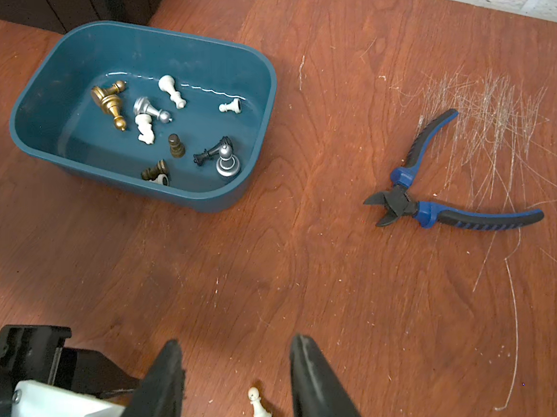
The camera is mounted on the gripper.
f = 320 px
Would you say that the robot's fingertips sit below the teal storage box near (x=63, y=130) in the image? Yes.
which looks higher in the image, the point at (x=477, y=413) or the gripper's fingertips The gripper's fingertips are higher in the image.
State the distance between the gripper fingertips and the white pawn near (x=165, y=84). It measures 33.0 cm.
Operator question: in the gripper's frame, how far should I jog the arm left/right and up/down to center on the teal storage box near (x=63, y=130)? Move 20.8 cm to the left and 3.4 cm down.
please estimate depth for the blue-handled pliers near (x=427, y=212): It's about 28.9 cm away.
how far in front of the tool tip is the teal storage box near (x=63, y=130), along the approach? 28.8 cm in the pointing direction.
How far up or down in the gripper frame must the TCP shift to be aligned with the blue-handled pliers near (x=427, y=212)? It's 6.9 cm down.
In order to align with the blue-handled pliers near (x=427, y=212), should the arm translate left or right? Confirmed: right.
